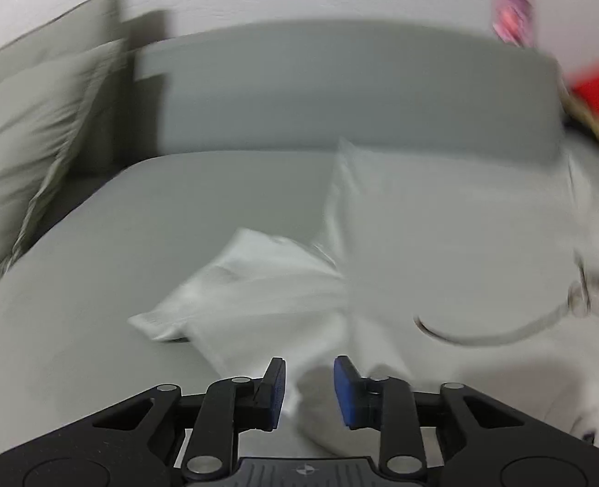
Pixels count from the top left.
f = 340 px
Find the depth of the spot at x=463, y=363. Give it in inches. 8.2 inches
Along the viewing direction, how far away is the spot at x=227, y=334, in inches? 9.6 inches
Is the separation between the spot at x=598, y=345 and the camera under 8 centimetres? no
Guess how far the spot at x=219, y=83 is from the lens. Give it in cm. 60.0 centimetres
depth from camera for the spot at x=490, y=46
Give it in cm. 46.7 centimetres
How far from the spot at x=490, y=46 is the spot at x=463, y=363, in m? 0.556 metres
